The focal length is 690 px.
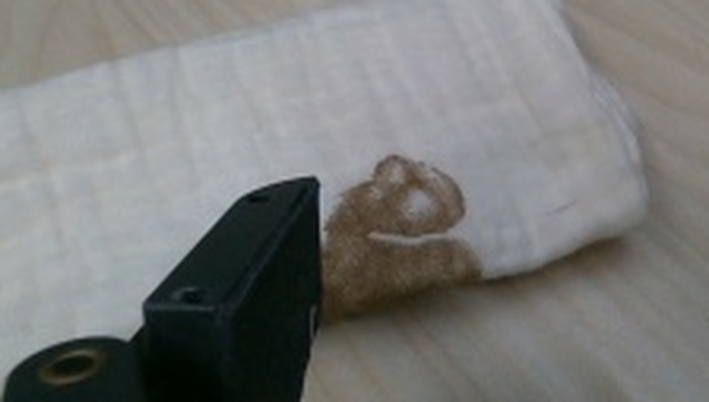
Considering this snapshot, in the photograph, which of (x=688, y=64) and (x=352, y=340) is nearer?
(x=352, y=340)

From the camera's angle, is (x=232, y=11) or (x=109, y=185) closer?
(x=109, y=185)

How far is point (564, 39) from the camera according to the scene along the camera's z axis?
17.2cm

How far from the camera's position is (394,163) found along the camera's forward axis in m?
0.160

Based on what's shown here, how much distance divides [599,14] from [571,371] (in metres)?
0.096

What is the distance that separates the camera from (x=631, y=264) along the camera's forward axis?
143 millimetres

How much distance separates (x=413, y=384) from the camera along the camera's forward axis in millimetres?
138

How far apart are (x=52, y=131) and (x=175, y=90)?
3.0 centimetres

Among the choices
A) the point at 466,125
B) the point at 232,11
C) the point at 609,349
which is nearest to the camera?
the point at 609,349

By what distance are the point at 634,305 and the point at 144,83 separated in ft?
0.419

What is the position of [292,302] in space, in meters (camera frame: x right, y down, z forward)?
(-0.007, 0.012, 0.087)

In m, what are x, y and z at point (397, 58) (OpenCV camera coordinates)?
(0.011, -0.036, 0.174)

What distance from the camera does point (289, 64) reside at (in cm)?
17.7

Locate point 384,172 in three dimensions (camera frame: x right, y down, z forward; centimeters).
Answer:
(0.7, -0.7, 15.9)

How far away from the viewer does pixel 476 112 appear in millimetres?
165

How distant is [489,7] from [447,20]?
0.039 ft

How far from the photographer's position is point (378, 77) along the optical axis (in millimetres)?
172

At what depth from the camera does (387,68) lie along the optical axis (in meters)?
0.173

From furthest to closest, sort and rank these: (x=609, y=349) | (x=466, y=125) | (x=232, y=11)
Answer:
(x=232, y=11)
(x=466, y=125)
(x=609, y=349)

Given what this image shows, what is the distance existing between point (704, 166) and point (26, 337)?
15.2 centimetres

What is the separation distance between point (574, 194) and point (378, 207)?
4.5cm

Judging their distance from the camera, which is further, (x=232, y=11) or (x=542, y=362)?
(x=232, y=11)

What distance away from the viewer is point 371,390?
0.453 feet
